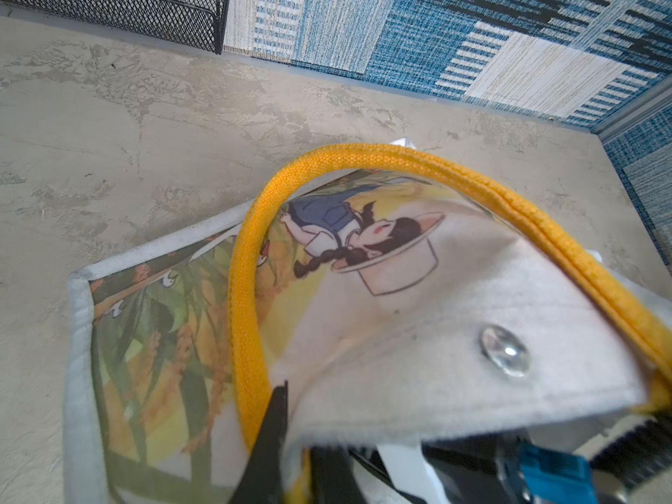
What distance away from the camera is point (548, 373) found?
0.076 meters

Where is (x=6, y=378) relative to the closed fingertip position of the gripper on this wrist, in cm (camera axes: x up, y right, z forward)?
(-5.1, -26.0, 10.6)

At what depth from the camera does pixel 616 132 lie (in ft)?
2.236

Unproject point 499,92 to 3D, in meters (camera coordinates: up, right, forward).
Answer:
(0.293, 0.313, 0.585)

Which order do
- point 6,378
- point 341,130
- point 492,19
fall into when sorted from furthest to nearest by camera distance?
point 492,19 → point 341,130 → point 6,378

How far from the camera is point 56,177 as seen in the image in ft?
0.873

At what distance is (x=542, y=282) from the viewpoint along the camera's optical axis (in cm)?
9.1

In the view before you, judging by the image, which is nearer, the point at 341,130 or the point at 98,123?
the point at 98,123

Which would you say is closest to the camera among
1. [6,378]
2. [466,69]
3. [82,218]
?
[6,378]

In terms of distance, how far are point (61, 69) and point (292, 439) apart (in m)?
0.489

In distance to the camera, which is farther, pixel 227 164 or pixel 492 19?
pixel 492 19

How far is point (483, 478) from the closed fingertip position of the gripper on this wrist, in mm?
65

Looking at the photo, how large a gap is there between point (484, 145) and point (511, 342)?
0.540 meters

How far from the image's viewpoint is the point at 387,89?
511mm

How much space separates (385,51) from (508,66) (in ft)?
0.770

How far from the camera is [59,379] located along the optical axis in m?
0.215

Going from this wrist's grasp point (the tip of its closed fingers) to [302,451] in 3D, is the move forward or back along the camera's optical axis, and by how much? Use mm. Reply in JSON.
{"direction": "back", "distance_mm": 29}

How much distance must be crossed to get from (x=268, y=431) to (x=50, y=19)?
22.29 inches

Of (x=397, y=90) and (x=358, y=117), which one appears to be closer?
(x=358, y=117)

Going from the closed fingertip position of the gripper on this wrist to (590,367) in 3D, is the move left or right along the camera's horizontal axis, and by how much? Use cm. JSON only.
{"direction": "right", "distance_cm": 7.4}

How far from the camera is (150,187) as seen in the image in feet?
0.974

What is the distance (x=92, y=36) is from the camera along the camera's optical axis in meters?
0.342

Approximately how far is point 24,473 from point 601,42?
35.42 inches

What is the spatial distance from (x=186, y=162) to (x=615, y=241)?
702 mm

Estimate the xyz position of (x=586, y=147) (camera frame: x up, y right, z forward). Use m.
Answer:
(0.200, 0.504, 0.636)

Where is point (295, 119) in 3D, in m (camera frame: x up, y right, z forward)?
(0.183, -0.061, 0.406)

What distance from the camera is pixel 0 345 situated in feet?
0.678
